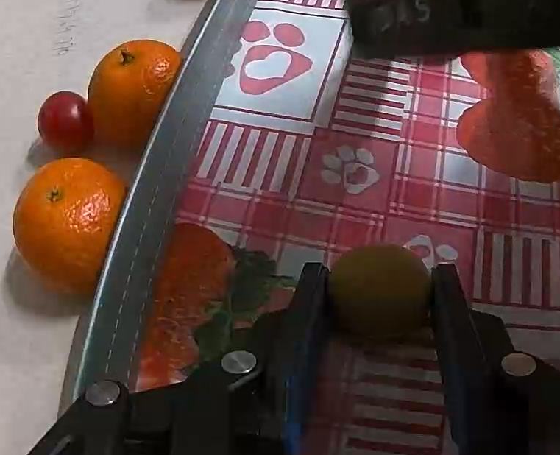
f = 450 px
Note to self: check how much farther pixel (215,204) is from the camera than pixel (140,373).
2.2 centimeters

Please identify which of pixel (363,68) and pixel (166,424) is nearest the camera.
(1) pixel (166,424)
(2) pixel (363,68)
1

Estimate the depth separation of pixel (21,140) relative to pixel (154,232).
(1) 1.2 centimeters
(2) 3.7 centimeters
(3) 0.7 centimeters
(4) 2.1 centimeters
2

